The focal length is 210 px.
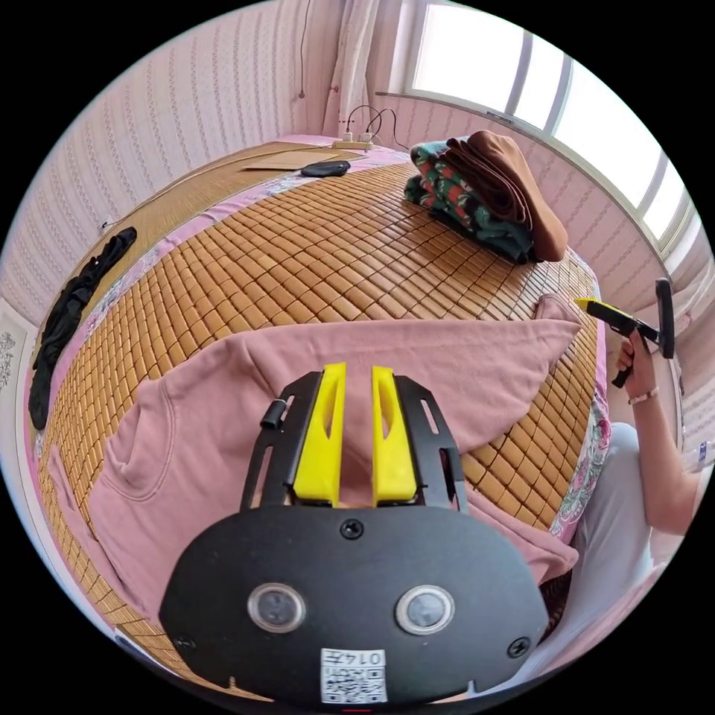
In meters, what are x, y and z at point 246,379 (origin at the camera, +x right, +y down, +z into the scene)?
(-0.127, 0.015, 0.217)

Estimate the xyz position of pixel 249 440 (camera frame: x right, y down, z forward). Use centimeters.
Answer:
(-11.5, 7.8, 19.6)

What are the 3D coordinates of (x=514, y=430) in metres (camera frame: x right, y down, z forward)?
(0.191, 0.078, 0.209)

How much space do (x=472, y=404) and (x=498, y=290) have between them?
223 millimetres

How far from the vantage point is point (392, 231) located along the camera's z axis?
1.138 feet

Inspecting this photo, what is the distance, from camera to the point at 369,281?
0.941 feet

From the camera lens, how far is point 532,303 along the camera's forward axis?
30.7cm

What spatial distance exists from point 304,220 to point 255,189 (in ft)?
1.09

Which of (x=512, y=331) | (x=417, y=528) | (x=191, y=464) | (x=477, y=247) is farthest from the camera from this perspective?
(x=477, y=247)

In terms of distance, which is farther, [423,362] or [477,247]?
[477,247]

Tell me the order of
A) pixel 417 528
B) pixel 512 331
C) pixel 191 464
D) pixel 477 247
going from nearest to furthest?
pixel 417 528
pixel 191 464
pixel 512 331
pixel 477 247

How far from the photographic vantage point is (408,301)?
274mm

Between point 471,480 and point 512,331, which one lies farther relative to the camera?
point 512,331

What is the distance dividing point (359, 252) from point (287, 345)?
0.634 ft

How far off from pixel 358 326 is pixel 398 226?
0.874 feet

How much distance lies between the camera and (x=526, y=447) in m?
0.20

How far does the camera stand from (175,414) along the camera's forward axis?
0.630 ft

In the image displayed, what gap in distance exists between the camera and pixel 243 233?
340 millimetres

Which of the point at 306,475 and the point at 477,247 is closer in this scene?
the point at 306,475

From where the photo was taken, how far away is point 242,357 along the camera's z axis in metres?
0.22

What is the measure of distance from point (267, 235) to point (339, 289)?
0.693ft

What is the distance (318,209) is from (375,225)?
144 millimetres

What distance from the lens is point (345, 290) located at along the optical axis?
0.28 meters
